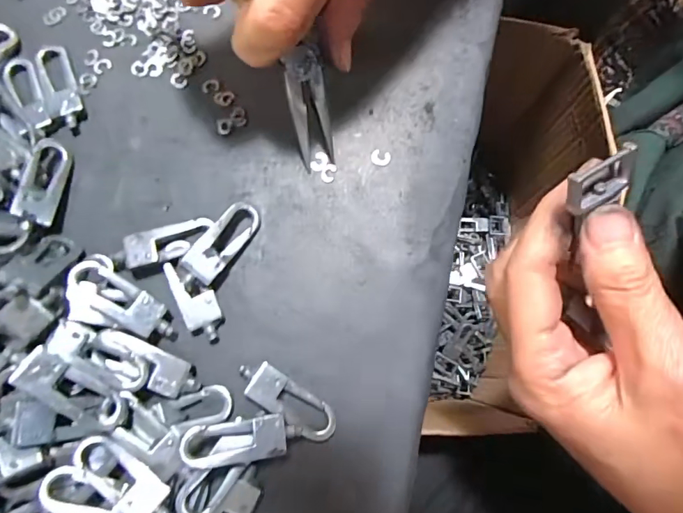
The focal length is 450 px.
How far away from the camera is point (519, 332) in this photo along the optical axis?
164 mm

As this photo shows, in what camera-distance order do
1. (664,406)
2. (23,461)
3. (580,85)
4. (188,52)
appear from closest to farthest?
(664,406) → (23,461) → (188,52) → (580,85)

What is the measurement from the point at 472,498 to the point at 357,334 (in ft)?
0.58

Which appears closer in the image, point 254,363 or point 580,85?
point 254,363

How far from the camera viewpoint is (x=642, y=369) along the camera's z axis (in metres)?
0.14

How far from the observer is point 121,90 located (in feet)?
0.69

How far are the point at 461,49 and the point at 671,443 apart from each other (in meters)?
0.18

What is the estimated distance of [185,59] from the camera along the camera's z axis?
0.21m

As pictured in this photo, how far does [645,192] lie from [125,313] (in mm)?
313

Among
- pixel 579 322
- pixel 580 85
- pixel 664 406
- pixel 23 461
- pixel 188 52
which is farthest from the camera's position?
pixel 580 85

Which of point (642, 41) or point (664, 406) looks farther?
point (642, 41)

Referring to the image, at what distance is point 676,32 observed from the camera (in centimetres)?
33.4

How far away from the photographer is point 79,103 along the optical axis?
0.20 meters

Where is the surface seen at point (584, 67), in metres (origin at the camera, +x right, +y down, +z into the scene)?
(0.170, -0.132, 0.317)

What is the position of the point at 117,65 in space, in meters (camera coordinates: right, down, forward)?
(-0.105, -0.089, 0.212)

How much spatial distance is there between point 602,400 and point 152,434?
0.16 metres

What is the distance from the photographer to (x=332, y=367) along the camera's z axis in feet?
0.62

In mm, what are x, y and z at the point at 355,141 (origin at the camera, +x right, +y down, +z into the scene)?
(7, -53, 209)

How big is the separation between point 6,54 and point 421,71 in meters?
0.19

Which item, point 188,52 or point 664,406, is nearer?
point 664,406

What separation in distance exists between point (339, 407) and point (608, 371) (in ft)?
0.33

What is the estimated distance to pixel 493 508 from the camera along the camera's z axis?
0.29 meters

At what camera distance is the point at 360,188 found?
8.06 inches
